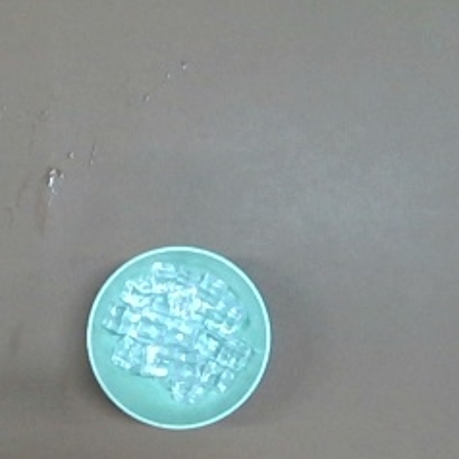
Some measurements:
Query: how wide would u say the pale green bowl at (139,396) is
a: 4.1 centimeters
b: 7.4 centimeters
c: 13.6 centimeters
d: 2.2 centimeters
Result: c
